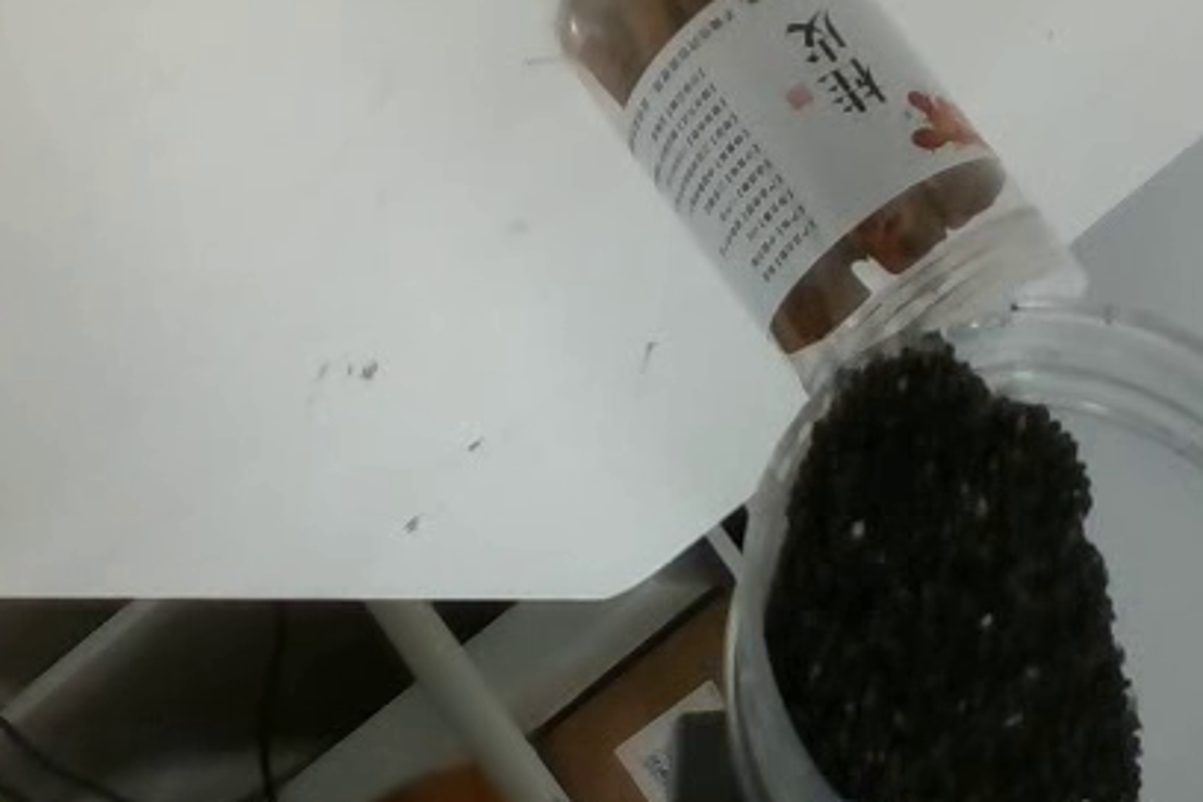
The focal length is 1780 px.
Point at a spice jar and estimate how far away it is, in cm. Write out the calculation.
Position in the image: (827, 172)
Opposite edges: (689, 224), (912, 56)
Span in the image = sqrt((912 - 689)^2 + (224 - 56)^2) = 279 px
True span ≈ 5.9 cm
Depth = focal length * true span / span in the image = 1780 * 5.9 / 279 = 37.6 cm
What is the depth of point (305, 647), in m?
1.517
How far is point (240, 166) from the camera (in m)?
0.376
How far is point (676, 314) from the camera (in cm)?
60.3
